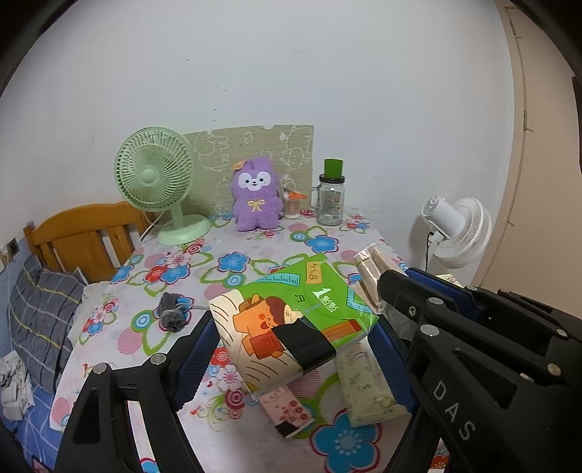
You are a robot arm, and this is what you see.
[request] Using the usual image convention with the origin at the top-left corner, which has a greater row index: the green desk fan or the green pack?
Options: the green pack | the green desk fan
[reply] the green pack
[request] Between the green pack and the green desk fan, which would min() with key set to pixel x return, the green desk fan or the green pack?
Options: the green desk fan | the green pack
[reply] the green desk fan
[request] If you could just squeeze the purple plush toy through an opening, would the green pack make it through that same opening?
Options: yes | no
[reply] yes
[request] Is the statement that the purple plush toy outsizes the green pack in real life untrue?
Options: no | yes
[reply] no
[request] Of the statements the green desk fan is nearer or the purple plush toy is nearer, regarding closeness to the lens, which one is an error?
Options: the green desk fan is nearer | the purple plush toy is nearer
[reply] the purple plush toy is nearer
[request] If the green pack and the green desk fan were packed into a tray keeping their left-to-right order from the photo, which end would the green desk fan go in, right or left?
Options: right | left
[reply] left
